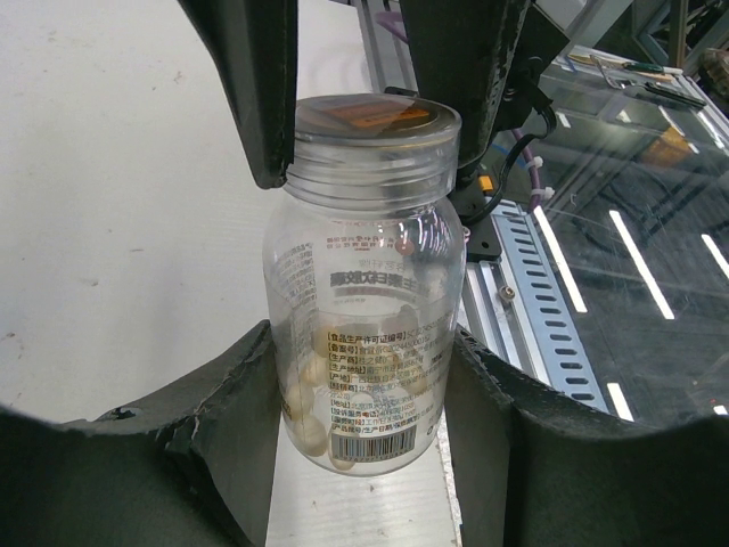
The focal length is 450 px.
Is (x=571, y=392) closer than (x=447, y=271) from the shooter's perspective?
No

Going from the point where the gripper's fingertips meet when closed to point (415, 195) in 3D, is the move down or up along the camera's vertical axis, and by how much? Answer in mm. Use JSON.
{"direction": "up", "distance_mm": 34}

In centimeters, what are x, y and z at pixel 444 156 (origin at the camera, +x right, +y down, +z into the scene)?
(1.6, -2.4, 8.7)

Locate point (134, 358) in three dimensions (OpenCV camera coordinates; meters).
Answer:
(-0.115, 0.040, 0.221)

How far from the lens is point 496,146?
0.430 meters

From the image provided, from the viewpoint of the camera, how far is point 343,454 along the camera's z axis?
0.119 metres

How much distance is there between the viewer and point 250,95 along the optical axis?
0.075 metres

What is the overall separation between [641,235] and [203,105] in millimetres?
403

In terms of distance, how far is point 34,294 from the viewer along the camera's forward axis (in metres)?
0.225

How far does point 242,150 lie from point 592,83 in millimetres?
498

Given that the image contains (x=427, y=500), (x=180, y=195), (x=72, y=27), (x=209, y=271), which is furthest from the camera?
(x=72, y=27)

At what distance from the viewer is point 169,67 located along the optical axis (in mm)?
357

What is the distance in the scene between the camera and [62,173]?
0.889 feet

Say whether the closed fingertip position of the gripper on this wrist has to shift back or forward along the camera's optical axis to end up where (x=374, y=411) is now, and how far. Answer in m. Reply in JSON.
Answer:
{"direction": "back", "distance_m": 0.039}

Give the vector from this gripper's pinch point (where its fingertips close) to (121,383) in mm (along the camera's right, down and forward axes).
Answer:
(-117, 33, 64)

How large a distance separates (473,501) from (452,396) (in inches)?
1.19

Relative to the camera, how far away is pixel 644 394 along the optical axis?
0.306 metres

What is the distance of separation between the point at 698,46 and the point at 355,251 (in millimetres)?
2707

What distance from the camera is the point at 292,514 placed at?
202mm

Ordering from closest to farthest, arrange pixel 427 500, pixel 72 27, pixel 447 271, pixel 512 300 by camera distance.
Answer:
1. pixel 447 271
2. pixel 427 500
3. pixel 512 300
4. pixel 72 27

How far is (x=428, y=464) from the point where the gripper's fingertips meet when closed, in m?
0.120

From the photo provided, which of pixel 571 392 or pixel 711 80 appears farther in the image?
pixel 711 80

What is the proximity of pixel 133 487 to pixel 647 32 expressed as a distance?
312.9cm

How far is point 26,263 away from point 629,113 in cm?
64.8

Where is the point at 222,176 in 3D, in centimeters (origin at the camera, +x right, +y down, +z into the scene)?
(-9.8, -7.0, 30.7)

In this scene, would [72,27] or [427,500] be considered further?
[72,27]

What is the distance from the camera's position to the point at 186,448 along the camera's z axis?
0.218ft
